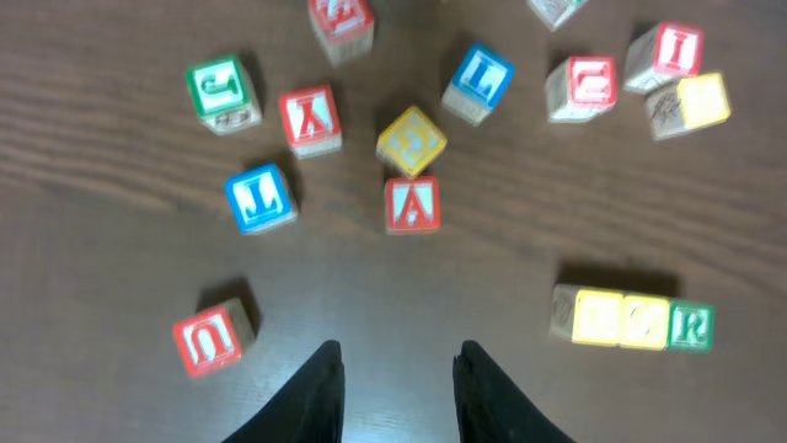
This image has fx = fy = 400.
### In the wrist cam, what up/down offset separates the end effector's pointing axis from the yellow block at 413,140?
Shift 1.2 cm up to line up.

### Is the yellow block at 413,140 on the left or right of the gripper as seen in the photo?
right

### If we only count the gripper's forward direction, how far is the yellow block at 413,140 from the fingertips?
15.9 cm from the fingertips.

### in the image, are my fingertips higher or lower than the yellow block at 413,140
The fingertips are lower in the image.

